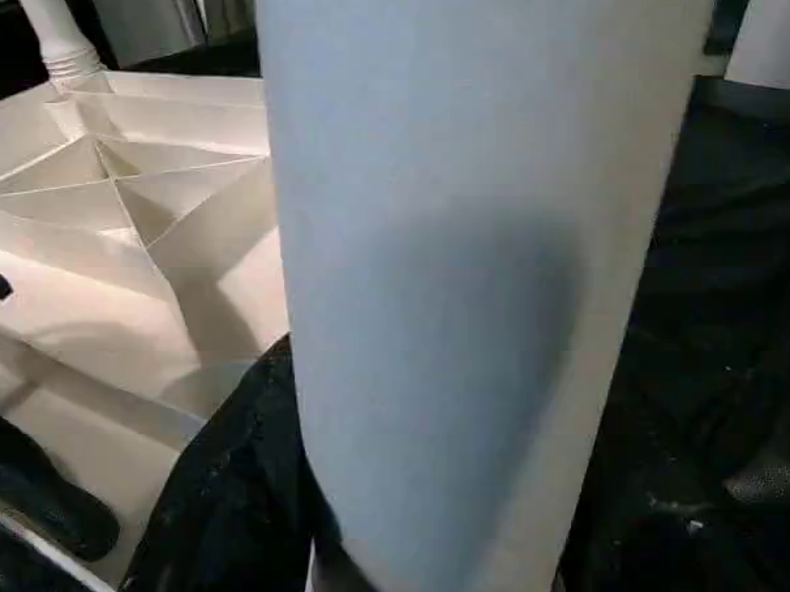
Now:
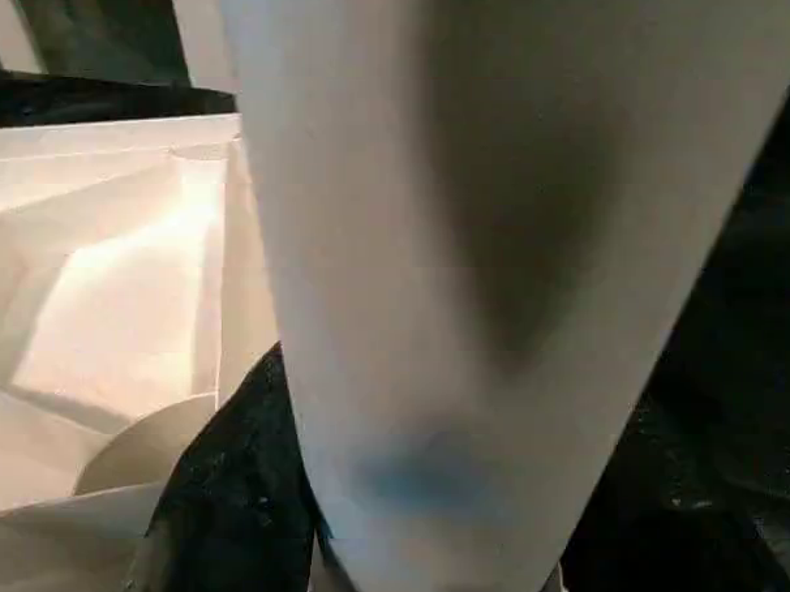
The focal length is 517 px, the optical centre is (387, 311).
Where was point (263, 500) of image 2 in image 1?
on the gripper
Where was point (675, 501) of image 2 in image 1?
on the gripper
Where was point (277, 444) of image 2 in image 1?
on the gripper
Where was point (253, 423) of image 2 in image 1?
on the gripper
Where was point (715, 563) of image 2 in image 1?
on the gripper
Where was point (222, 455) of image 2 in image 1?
on the gripper
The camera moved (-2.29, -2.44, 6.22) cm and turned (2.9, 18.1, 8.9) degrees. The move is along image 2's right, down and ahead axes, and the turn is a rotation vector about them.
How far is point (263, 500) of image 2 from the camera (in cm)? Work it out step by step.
Same point in image 1: it moves with the camera, so can't triangulate
Depth by eye: about 6.7 cm
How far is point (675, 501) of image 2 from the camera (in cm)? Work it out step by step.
Same point in image 1: it moves with the camera, so can't triangulate
Depth by eye: about 6.3 cm
